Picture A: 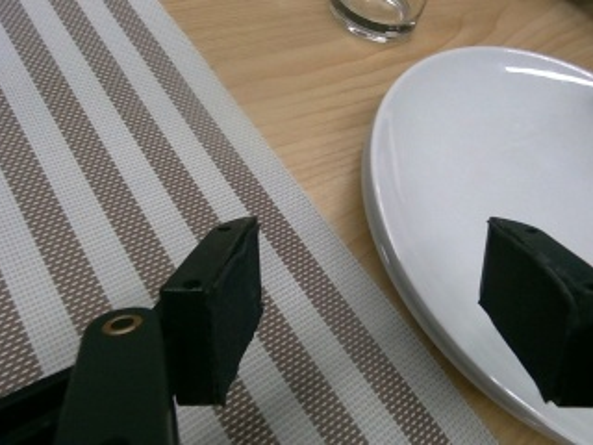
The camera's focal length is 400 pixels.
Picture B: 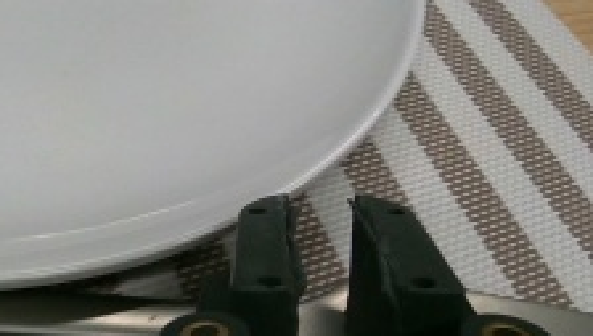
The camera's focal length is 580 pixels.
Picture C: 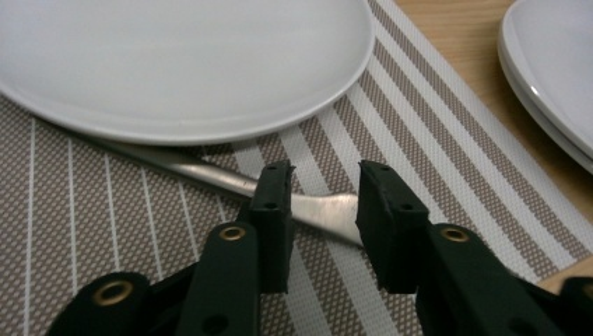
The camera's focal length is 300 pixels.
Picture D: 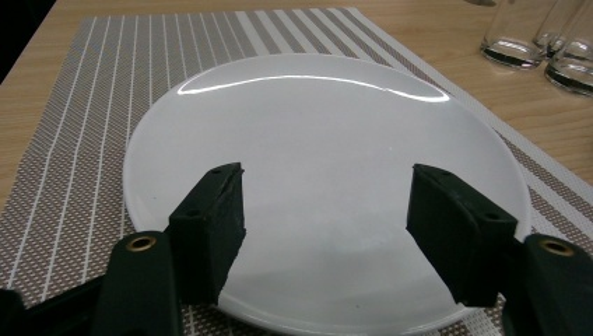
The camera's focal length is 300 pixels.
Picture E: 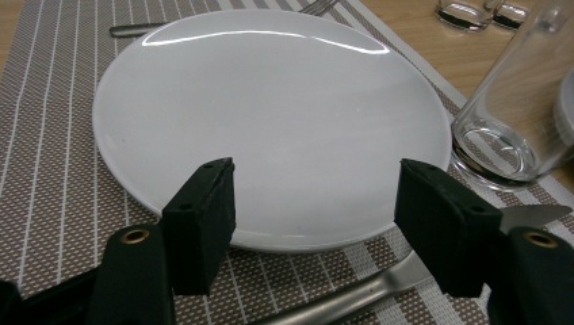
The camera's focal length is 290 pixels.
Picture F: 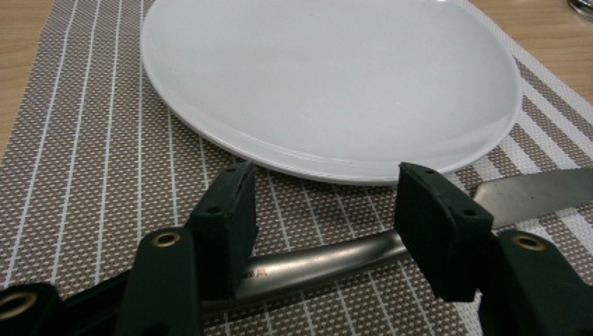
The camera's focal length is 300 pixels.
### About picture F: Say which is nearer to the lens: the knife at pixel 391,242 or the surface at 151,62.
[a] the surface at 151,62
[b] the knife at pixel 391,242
b

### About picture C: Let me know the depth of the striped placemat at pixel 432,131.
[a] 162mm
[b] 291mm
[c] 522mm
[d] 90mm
a

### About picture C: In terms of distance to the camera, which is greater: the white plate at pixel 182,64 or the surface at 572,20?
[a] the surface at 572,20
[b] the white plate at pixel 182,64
a

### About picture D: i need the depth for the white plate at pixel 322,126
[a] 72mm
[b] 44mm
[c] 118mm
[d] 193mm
d

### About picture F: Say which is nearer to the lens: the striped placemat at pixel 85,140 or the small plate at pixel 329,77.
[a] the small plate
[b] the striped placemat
b

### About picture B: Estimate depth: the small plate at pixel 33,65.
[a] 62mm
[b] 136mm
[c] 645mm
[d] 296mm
b

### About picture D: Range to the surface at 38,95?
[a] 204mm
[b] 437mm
a

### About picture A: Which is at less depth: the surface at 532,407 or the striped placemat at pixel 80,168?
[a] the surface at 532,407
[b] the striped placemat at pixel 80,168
a

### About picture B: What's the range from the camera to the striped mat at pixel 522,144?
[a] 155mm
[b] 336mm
a

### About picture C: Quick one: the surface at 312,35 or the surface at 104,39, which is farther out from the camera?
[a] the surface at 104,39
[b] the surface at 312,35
b

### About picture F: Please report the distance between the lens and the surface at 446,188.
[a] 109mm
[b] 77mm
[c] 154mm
b

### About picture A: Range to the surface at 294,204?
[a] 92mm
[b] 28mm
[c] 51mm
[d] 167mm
d

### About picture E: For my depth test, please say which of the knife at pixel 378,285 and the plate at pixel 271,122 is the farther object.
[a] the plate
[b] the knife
a

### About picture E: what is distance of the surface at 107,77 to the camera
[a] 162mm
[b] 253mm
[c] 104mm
a

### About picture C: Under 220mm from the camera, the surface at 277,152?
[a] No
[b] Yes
b

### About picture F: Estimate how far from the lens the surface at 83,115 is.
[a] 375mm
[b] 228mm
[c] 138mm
c

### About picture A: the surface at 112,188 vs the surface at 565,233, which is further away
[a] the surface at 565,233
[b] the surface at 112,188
a

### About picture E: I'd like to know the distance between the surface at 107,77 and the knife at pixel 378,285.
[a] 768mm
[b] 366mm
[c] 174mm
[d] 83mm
c

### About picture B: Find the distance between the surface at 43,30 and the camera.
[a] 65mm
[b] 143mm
b

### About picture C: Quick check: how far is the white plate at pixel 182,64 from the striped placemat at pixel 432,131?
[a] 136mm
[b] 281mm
a

